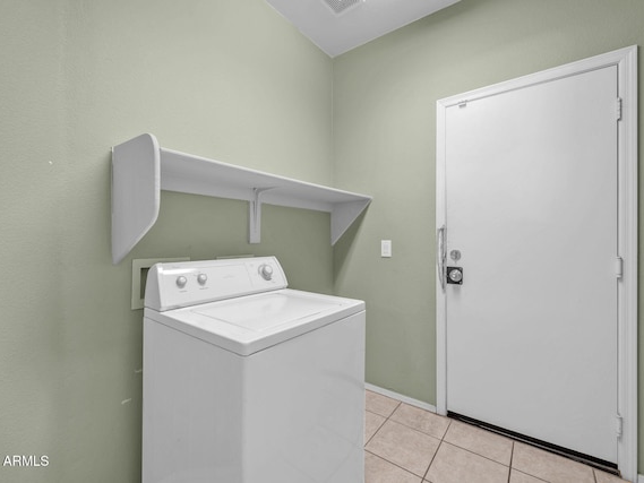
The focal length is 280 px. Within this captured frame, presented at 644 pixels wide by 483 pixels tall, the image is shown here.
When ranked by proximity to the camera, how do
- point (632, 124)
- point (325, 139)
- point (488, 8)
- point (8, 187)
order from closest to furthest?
point (8, 187)
point (632, 124)
point (488, 8)
point (325, 139)

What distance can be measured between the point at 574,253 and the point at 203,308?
179 centimetres

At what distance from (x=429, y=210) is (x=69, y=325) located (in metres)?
1.88

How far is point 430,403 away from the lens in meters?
1.86

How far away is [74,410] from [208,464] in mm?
604

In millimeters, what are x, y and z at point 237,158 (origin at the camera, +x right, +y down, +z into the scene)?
(-473, -464, 1599)

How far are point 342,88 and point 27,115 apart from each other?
1927 millimetres

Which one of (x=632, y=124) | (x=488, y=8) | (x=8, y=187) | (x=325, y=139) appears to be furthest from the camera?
(x=325, y=139)

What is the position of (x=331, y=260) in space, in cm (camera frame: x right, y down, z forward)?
(8, 16, 231)

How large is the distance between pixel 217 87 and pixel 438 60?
4.55 ft

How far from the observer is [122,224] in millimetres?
1098

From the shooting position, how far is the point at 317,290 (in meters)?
2.16

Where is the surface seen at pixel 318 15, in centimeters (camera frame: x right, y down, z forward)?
(-2, -150, 187)

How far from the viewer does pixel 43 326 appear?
989 mm

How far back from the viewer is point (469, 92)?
170cm

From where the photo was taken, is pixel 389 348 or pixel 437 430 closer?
pixel 437 430

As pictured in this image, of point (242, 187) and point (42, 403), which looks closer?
point (42, 403)

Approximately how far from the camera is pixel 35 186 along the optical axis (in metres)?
0.98

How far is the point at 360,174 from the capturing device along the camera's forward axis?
7.14 feet

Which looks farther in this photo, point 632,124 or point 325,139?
point 325,139

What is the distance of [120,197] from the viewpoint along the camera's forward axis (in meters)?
1.11

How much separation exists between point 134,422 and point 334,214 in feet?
5.63

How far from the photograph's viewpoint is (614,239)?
131cm
